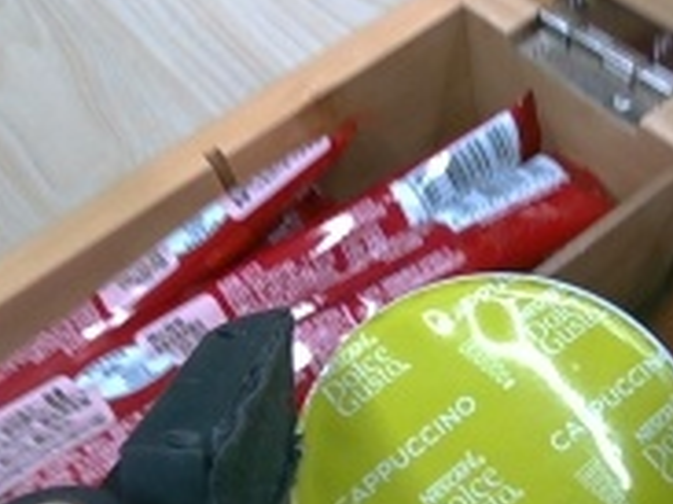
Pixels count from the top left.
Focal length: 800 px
Compute the norm of the vector from the point at (266,20) to the yellow-green Cappuccino lid located at (505,480). Roughly is fine.
27 cm
What is the distance between the camera and the point at (505,218)? Roughly is fine.
16 cm
How far from the camera would you say the yellow-green Cappuccino lid located at (505,480) is? Roughly is fine.
8 cm
The point at (406,362) vs the point at (604,90): is the first one nearer the camera?
yes
Pick the farther one: the point at (524,446) or the point at (266,20).
the point at (266,20)
How far would I have to move to get from the point at (406,362) to the point at (57,248) in a straight line? Roughly is fine.
10 cm
What is the distance between the camera and the point at (218,292)? Roughly is fine.
16 cm
Report the depth value at the point at (57,248). Roughly is fine.
17 cm
